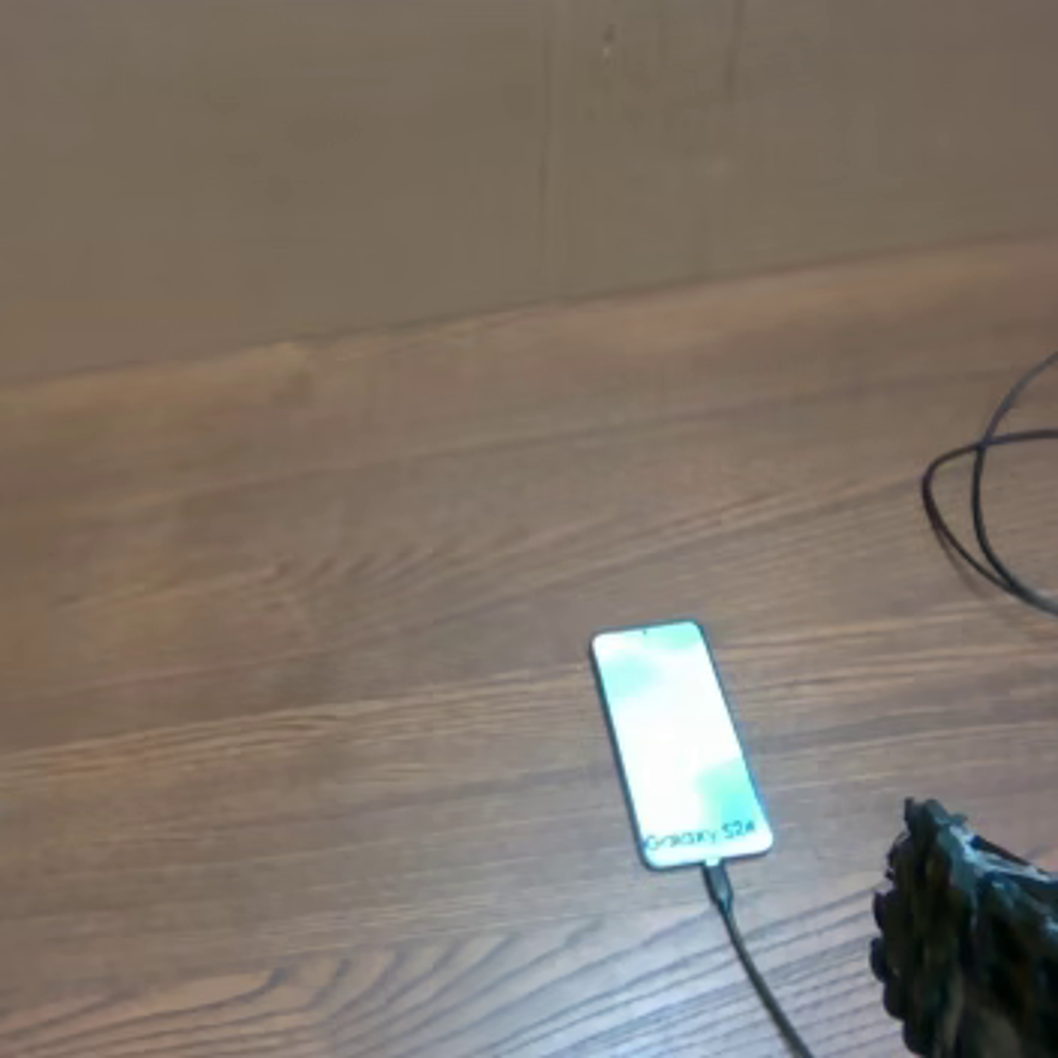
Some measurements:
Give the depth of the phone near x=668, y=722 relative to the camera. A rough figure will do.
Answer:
62 cm
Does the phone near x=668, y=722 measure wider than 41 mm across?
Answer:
Yep
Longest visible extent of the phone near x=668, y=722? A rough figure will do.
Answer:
16 cm
